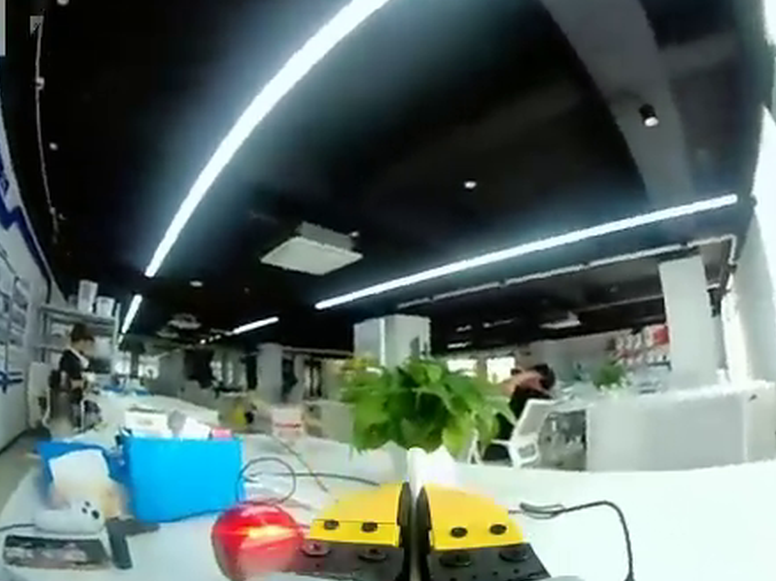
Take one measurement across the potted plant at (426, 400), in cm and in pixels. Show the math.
True span ≈ 19.8 cm
Edge pixels: (424, 357), (430, 453)
Apparent span = √((430 − 424)² + (453 − 357)²) = 96 px
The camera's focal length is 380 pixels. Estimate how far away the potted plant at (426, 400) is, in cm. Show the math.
Distance from the camera = focal length × true span ÷ apparent span = 380 × 19.8 ÷ 96 = 78.4 cm
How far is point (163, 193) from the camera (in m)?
2.895
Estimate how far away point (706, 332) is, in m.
4.083
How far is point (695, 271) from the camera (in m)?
4.331
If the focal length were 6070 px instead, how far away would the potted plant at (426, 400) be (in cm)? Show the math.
Distance from the camera = focal length × true span ÷ apparent span = 6070 × 19.8 ÷ 96 = 1251.9 cm
